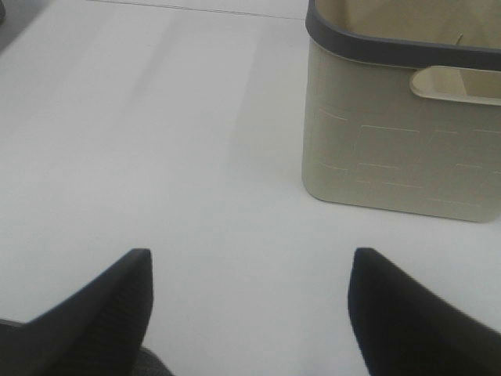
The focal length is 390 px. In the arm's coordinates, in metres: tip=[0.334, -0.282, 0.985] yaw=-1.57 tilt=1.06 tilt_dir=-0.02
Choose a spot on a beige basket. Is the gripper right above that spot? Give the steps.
Beige basket: pixel (398, 148)
Spot straight below the gripper: below the image
Offset right in the image ≈ 0.139 m
Offset up in the image ≈ 0.181 m
Image right, in the arm's axes = (cos(yaw), sin(yaw)) = (cos(-1.57), sin(-1.57)) = (0.001, -1.000)
Image up, in the arm's axes = (-sin(yaw), cos(yaw)) = (1.000, 0.001)
Move = offset right * image right + offset up * image up = 0.139 * (0.001, -1.000) + 0.181 * (1.000, 0.001) = (0.181, -0.139) m
New position = tip + move = (0.334, -0.282) + (0.181, -0.139) = (0.515, -0.421) m
Length of the move = sqrt(0.181^2 + (-0.139)^2) = 0.228 m
Lined up (within 0.02 m)? 0.228 >= 0.02, so no
